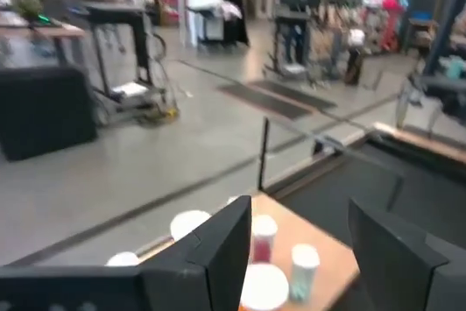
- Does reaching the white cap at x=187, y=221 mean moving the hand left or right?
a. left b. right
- a
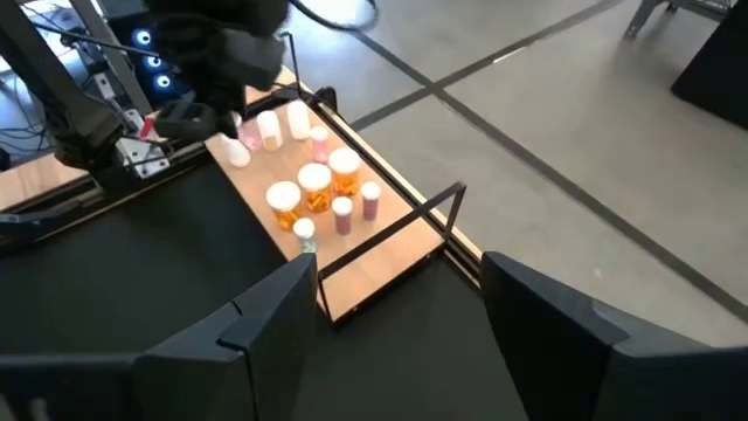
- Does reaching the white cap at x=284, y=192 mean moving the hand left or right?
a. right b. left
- b
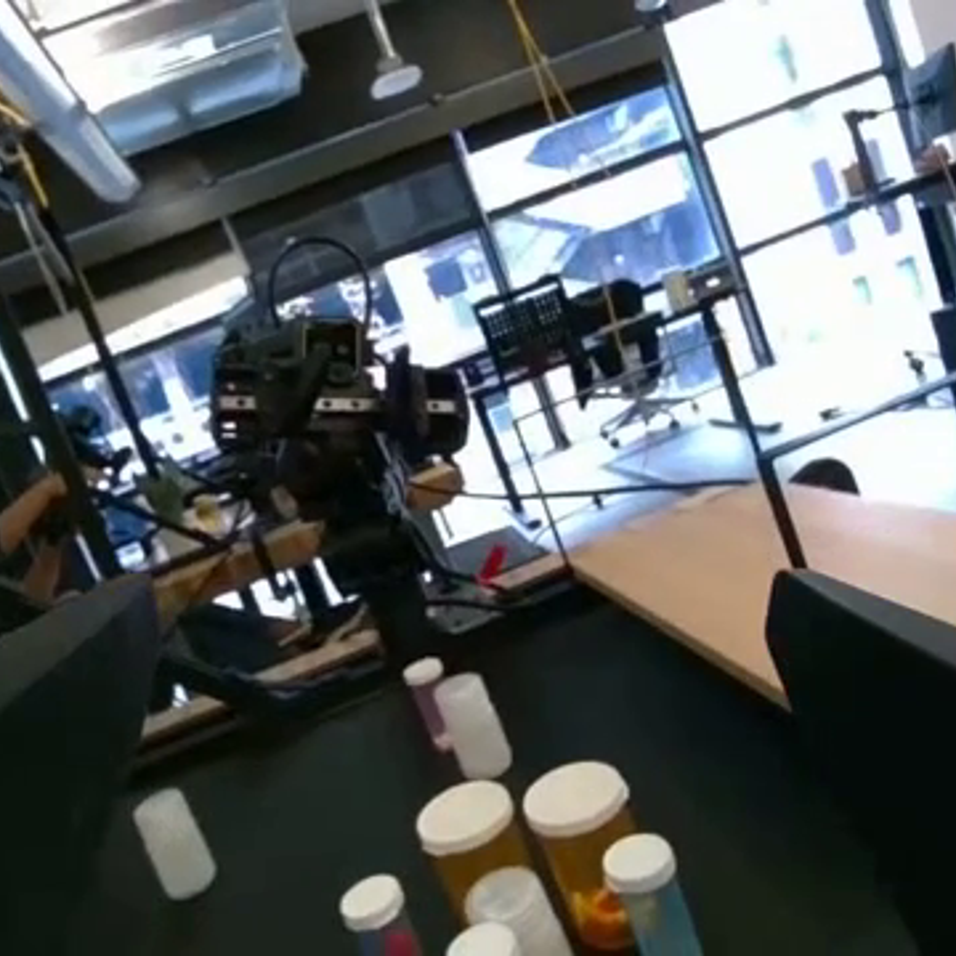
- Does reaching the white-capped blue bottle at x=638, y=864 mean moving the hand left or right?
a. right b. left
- a
